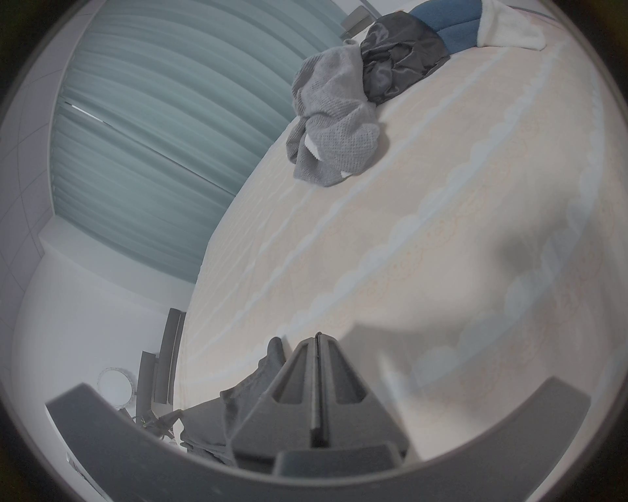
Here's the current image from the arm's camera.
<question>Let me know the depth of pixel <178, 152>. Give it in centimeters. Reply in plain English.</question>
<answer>From where the picture was taken, pixel <178, 152> is about 100.9 cm away.</answer>
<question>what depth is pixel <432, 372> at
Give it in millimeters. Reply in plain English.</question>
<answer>From the viewpoint of this photo, pixel <432, 372> is 64 mm away.</answer>
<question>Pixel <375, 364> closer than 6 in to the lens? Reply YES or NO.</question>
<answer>YES</answer>
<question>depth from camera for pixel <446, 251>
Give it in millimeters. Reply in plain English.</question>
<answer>Pixel <446, 251> appears at a camera distance of 84 mm.</answer>
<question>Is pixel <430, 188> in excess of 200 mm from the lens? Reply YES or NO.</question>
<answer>NO</answer>
